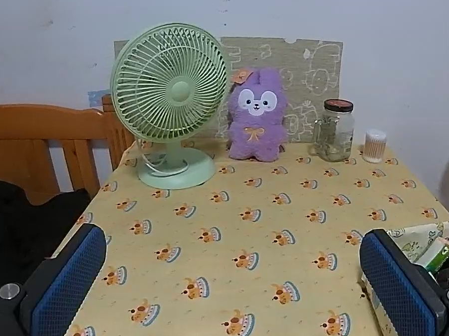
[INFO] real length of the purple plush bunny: 22.2 cm
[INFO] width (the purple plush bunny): 12.4 cm
